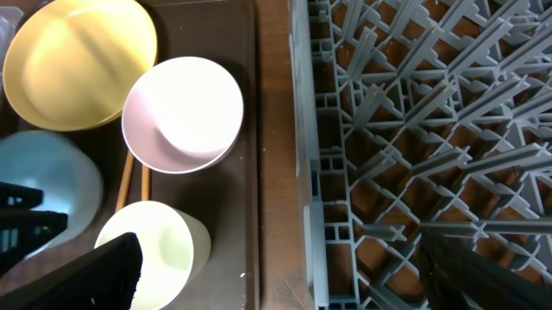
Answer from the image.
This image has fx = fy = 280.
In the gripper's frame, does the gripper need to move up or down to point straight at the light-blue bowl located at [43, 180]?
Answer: To aim directly at the light-blue bowl located at [43, 180], the end effector must shift, in its own frame, down.
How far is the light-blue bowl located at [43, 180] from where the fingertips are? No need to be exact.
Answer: The fingertips are 27 cm from the light-blue bowl located at [43, 180].
